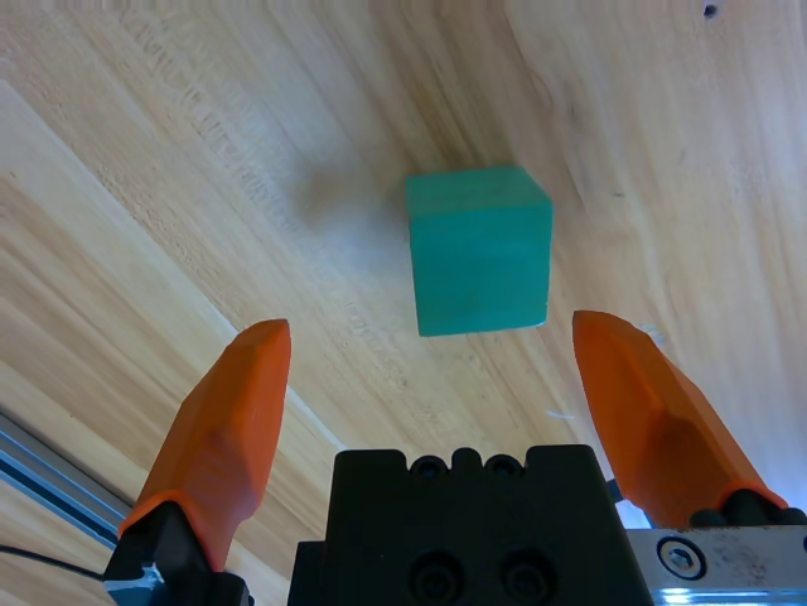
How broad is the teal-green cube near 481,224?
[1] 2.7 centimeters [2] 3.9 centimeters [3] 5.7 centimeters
[2] 3.9 centimeters
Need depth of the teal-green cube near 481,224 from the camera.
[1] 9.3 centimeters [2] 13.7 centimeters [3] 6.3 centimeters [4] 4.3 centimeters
[2] 13.7 centimeters
